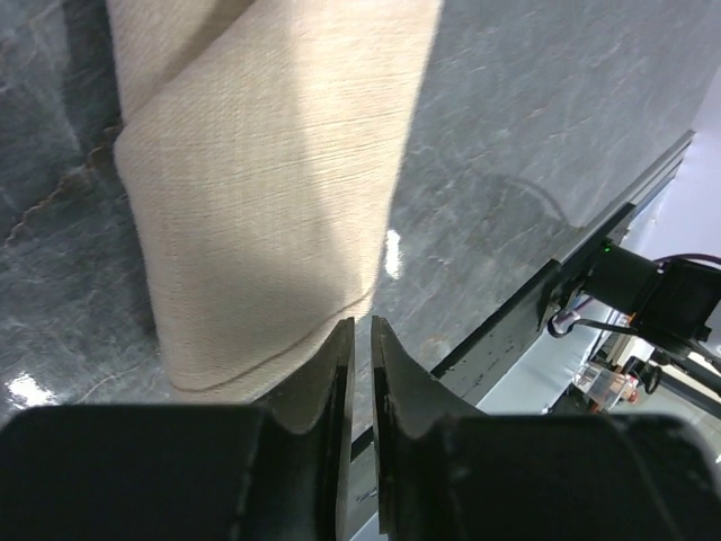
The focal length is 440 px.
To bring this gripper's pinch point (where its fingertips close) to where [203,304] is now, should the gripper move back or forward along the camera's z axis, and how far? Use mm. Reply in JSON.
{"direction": "back", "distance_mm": 39}

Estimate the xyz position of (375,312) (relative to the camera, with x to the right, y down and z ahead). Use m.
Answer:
(0.004, 0.020, 0.220)

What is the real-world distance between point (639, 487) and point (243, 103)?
87 mm

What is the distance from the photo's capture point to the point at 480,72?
18.6 cm

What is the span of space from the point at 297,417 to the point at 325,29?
0.077 meters

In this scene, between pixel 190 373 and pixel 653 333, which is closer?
pixel 190 373

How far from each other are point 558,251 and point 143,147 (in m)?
0.391

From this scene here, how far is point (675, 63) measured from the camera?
0.385 metres

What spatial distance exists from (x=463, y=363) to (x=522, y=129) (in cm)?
19.5

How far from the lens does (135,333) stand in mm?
128

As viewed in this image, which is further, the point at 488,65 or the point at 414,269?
the point at 414,269

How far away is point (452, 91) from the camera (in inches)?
7.04

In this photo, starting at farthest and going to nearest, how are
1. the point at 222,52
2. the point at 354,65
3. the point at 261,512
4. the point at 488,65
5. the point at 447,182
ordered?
the point at 447,182 > the point at 488,65 > the point at 354,65 > the point at 222,52 > the point at 261,512

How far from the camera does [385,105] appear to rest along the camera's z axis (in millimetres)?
121

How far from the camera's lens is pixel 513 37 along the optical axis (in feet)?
0.627

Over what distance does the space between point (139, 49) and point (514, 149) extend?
0.206 metres

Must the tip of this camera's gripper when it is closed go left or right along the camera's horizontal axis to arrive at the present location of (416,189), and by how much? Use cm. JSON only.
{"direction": "right", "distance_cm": 2.3}

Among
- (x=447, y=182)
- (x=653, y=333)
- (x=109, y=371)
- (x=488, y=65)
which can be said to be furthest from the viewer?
(x=653, y=333)

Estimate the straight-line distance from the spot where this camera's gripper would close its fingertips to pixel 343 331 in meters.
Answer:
0.020

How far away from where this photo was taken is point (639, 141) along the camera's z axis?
428 millimetres

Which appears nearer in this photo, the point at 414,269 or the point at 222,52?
the point at 222,52

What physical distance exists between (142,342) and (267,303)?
1.64 inches

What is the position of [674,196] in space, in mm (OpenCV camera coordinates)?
(482, -119, 685)

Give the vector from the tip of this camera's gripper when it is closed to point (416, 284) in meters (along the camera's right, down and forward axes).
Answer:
(0.028, -0.012, 0.088)

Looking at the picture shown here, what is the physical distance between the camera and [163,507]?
0.096 ft

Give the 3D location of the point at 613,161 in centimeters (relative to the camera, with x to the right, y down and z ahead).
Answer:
(22.1, -9.9, 39.3)

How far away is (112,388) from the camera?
131 millimetres
